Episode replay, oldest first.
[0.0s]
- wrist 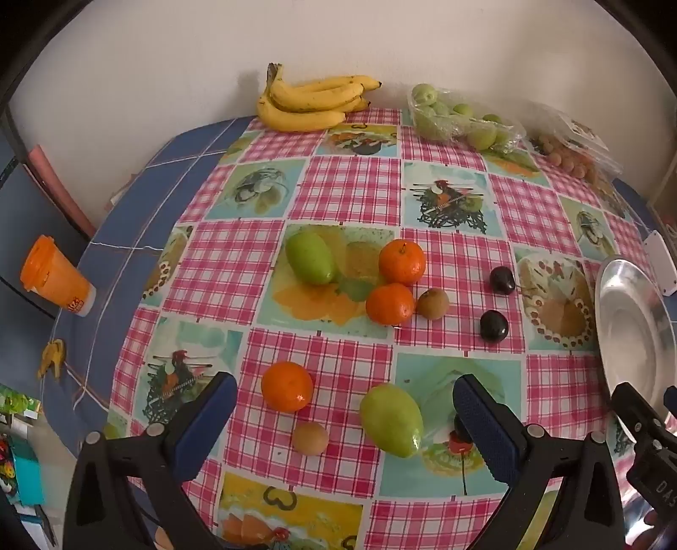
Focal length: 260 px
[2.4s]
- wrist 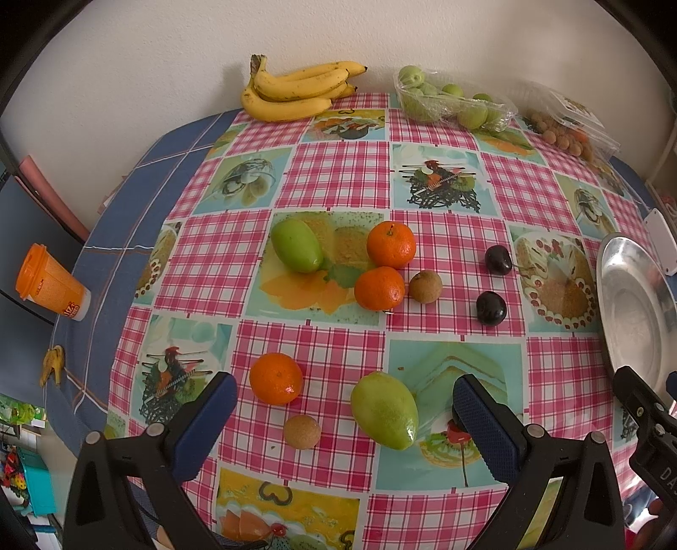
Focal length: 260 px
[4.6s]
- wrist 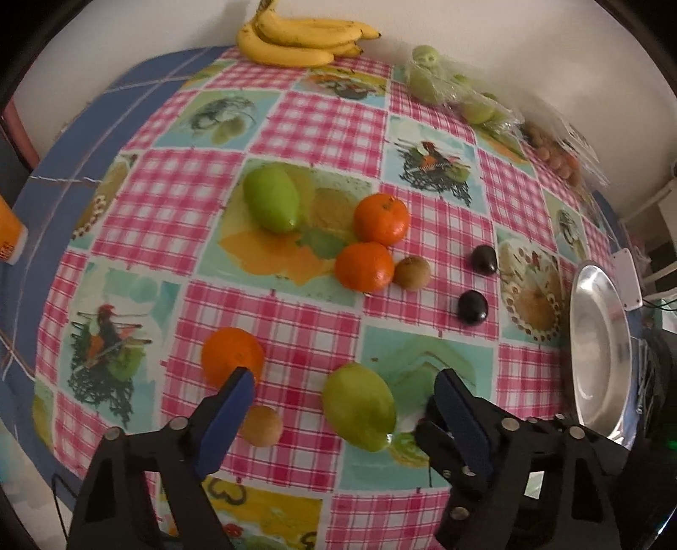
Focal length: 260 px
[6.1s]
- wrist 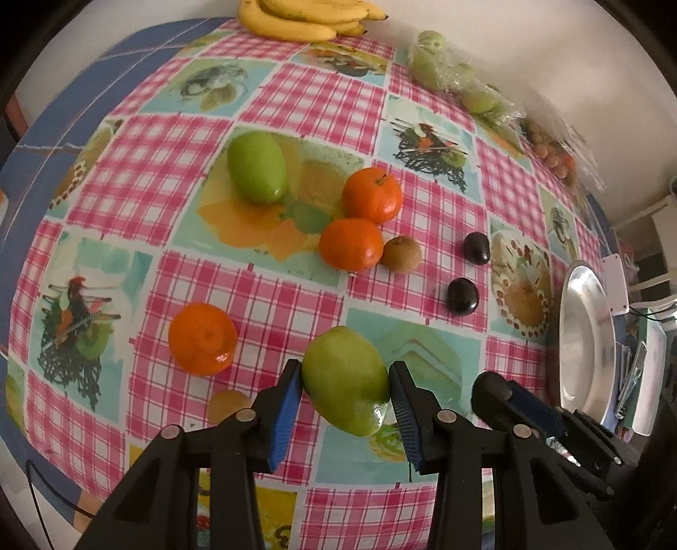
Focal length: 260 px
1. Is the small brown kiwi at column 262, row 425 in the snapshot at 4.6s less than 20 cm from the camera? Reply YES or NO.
YES
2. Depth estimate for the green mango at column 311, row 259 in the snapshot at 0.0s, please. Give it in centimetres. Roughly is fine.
~21 cm
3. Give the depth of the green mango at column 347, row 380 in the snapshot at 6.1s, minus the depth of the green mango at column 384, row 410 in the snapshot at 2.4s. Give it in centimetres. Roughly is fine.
-4 cm
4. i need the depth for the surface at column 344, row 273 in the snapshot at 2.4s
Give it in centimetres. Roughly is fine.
~22 cm
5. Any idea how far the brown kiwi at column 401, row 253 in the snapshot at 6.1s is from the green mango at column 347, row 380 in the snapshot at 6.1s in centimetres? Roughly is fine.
~9 cm
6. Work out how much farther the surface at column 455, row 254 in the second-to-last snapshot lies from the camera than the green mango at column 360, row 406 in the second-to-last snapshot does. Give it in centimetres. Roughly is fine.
~8 cm
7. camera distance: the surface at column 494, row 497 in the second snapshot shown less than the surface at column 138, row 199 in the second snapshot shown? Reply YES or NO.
YES
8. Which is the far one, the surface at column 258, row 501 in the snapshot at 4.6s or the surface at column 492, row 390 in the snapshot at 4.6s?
the surface at column 492, row 390 in the snapshot at 4.6s
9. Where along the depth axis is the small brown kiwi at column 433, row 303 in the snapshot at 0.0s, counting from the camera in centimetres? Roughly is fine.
~19 cm
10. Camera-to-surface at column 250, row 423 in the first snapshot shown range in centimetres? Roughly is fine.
~18 cm
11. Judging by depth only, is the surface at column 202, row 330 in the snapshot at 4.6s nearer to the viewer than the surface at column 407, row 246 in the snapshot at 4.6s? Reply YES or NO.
YES
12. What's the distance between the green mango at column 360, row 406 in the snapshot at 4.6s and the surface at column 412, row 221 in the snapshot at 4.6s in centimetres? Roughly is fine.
~15 cm
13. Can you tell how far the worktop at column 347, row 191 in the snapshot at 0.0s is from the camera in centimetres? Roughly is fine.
~29 cm
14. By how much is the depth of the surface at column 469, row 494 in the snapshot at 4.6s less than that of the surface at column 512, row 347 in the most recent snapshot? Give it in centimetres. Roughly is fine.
12 cm
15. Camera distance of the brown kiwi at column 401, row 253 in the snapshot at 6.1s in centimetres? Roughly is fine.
~16 cm
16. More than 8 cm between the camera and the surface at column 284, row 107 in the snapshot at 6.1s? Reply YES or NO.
YES
